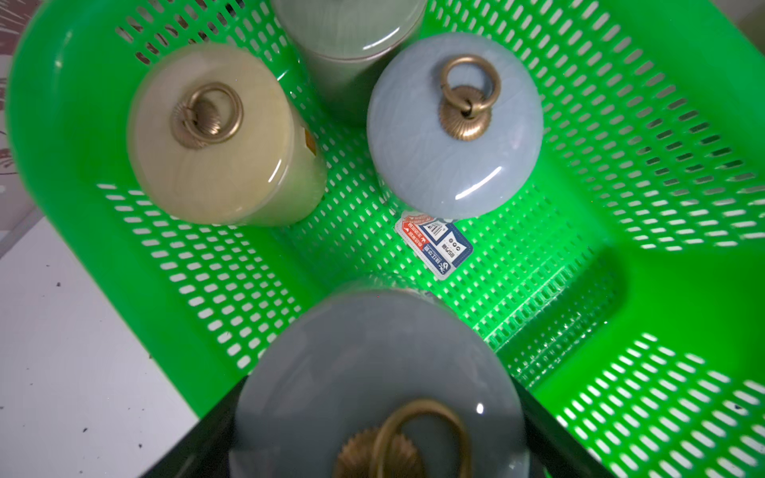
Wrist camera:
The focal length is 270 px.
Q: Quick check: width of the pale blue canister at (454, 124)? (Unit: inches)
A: about 3.1 inches
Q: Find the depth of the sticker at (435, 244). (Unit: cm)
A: about 20.5 centimeters
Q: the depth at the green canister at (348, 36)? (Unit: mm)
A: about 123 millimeters
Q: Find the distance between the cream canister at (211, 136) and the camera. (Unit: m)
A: about 0.115 meters
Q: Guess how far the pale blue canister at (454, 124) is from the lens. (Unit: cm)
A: about 10.9 centimeters
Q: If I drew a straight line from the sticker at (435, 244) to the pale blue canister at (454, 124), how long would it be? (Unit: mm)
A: about 108 millimeters
